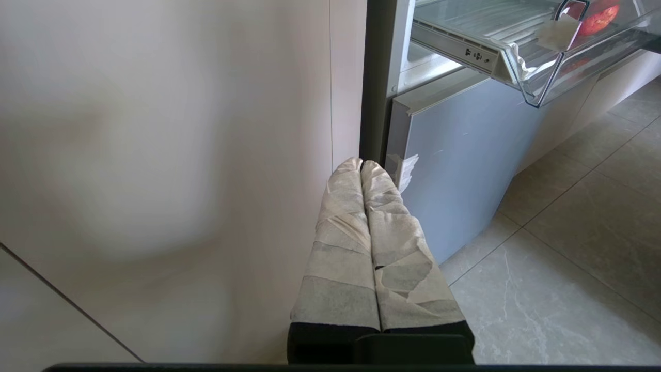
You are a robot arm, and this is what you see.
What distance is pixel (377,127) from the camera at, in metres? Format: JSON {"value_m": 0.614}
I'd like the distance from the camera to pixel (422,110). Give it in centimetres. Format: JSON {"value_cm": 54.7}
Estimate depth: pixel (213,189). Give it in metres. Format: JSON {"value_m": 0.474}
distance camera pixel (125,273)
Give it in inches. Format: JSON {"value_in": 18.2}
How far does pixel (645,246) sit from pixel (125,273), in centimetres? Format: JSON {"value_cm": 165.6}
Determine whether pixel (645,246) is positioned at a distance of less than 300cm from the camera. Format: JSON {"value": true}
